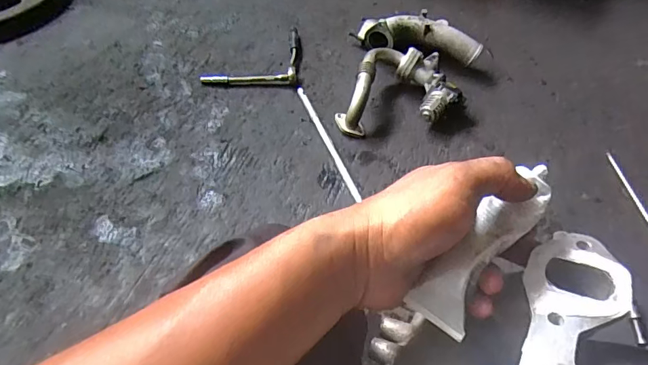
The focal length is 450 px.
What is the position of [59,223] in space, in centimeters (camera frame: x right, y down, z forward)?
(-48.6, 7.5, 82.4)

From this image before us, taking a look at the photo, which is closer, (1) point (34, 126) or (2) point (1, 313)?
(2) point (1, 313)

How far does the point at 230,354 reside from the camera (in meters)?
0.220

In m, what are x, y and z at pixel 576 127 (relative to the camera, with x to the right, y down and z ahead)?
(0.594, -0.128, 1.056)

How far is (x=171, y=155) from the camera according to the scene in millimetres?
925

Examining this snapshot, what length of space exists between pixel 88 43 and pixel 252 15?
1.350ft

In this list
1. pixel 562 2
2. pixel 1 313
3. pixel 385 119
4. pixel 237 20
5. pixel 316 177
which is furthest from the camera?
pixel 562 2

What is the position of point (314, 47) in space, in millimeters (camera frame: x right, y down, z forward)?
(-23, -340, 1137)

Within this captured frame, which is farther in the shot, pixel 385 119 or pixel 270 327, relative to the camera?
pixel 385 119

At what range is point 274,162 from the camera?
0.938 metres

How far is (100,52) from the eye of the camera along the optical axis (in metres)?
1.092

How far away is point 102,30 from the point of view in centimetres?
113.4

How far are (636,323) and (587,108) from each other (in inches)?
21.33

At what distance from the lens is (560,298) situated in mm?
282

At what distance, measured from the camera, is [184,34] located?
1.147 meters

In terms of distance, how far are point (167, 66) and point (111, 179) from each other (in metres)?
0.330

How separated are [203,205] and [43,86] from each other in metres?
0.500

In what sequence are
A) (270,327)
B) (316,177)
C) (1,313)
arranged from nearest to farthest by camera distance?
(270,327) < (1,313) < (316,177)

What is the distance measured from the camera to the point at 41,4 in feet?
3.718

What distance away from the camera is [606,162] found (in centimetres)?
100.3

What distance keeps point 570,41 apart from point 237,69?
921mm

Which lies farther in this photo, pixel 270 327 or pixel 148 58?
pixel 148 58

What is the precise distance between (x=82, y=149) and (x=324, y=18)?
2.199 ft
